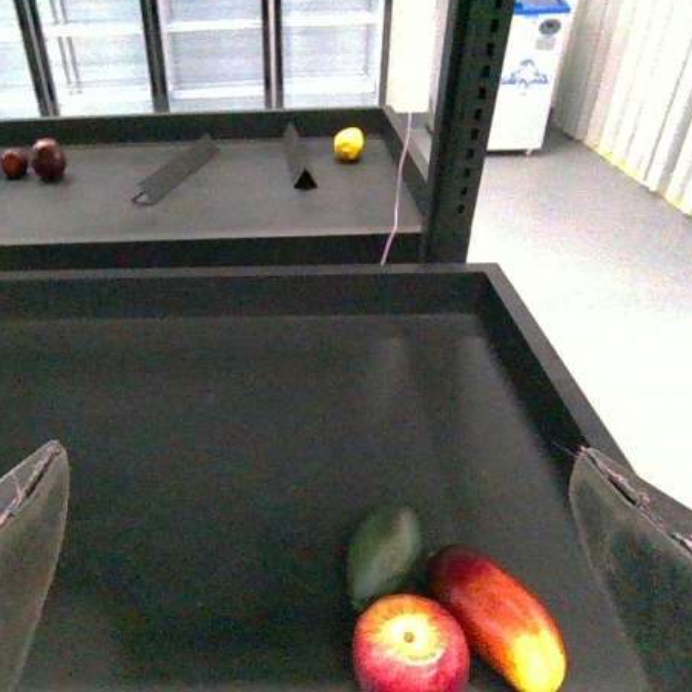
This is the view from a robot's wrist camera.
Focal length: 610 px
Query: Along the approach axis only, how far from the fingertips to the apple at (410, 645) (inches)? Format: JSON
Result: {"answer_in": 6.9}
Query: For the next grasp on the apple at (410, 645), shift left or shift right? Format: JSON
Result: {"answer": "right"}
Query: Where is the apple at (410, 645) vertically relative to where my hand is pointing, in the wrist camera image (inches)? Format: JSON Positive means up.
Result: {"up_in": -12.7}
